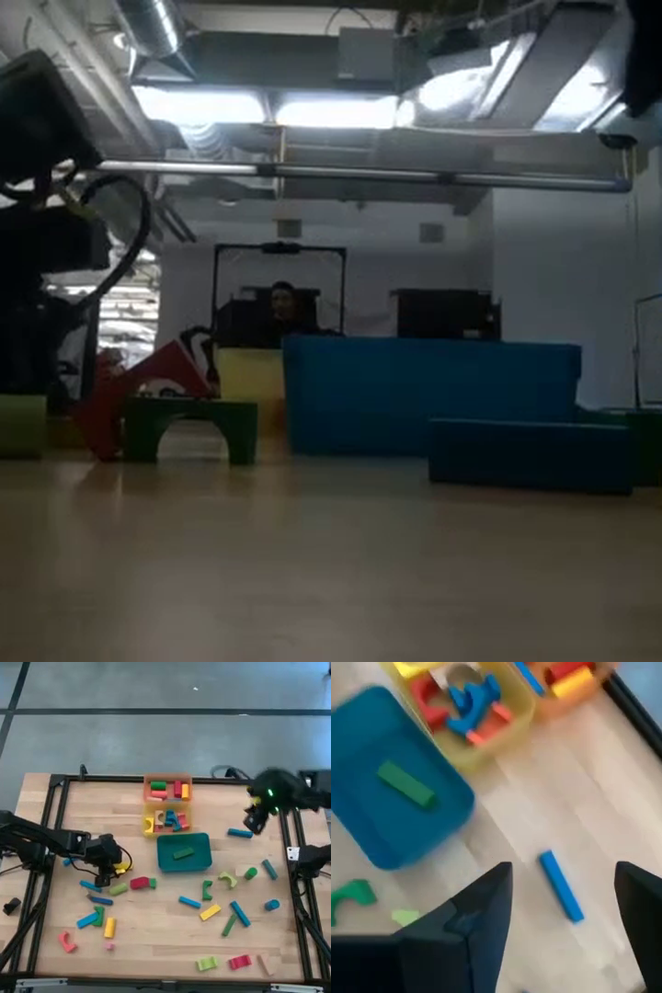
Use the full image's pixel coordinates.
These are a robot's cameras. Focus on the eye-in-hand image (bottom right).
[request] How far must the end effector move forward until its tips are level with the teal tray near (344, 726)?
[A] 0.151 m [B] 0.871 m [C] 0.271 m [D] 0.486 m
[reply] [C] 0.271 m
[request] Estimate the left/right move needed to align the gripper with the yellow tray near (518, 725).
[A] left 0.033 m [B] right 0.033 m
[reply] [A] left 0.033 m
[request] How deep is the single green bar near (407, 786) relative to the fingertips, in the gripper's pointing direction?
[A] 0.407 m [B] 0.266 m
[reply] [B] 0.266 m
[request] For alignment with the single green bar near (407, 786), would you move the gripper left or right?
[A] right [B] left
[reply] [B] left
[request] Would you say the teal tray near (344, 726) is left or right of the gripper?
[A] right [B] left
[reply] [B] left
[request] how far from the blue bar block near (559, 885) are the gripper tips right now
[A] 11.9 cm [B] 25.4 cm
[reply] [B] 25.4 cm
